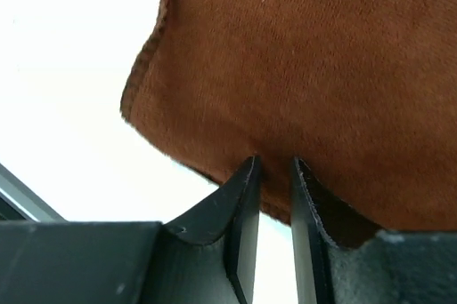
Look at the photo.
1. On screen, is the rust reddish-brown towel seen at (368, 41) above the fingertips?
Yes.
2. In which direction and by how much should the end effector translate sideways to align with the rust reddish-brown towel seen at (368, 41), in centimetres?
My estimate is 3.1 cm to the right.
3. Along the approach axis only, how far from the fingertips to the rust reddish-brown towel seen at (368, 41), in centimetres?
Looks like 1.3 cm.
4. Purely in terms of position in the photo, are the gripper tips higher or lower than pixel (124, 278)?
The gripper tips are higher in the photo.
